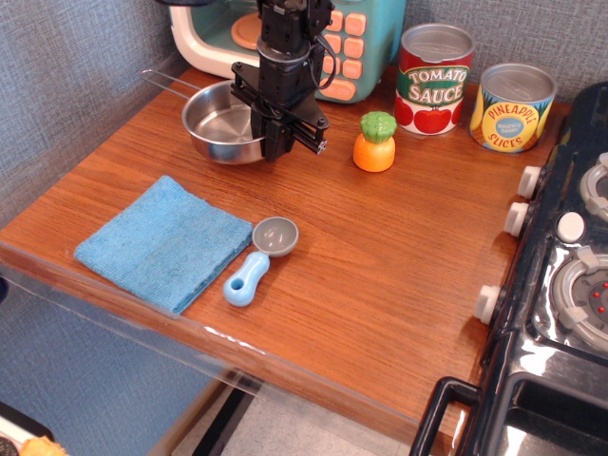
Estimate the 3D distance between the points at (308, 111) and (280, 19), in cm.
7.8
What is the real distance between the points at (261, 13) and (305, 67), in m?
0.052
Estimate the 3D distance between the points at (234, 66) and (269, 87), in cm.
4.7
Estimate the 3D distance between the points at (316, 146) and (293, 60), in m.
0.073
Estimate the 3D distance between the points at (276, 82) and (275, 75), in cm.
0.5
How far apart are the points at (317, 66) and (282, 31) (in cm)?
5.7
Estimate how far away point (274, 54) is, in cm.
41.8
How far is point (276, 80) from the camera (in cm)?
43.8
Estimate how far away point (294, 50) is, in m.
0.414
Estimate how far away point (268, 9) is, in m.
0.399
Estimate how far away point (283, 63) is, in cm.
41.7
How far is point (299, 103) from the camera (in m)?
0.458
